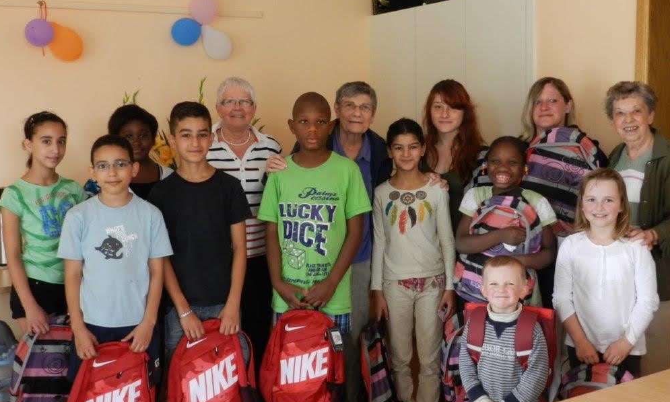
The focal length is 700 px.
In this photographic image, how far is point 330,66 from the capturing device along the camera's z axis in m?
4.73

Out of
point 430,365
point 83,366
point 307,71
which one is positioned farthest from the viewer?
point 307,71

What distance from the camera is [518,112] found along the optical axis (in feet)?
12.0

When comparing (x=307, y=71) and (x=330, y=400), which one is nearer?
(x=330, y=400)

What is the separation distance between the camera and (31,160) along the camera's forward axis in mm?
2719

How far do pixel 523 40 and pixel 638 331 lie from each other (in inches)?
69.5

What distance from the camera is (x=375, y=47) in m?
4.81

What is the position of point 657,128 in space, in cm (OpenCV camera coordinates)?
(145, -33, 314)

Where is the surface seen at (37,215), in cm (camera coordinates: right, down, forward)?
(-112, 5, 263)

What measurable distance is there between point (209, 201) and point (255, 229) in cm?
43

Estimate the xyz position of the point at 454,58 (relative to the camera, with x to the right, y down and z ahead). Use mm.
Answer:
(699, -831, 4072)

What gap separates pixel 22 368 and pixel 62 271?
38cm

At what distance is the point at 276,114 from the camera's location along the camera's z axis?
4.53m

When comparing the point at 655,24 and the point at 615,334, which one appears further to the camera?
the point at 655,24

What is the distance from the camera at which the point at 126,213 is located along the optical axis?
2528 mm

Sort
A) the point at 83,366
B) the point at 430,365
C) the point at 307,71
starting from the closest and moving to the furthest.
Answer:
the point at 83,366 < the point at 430,365 < the point at 307,71

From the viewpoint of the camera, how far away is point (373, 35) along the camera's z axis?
15.8 ft

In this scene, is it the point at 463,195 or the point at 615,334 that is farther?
the point at 463,195

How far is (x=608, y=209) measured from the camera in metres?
2.46

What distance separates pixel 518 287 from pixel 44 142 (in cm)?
183

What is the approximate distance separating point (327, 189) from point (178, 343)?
2.70ft

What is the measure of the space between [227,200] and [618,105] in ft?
5.08

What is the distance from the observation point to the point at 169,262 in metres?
2.62
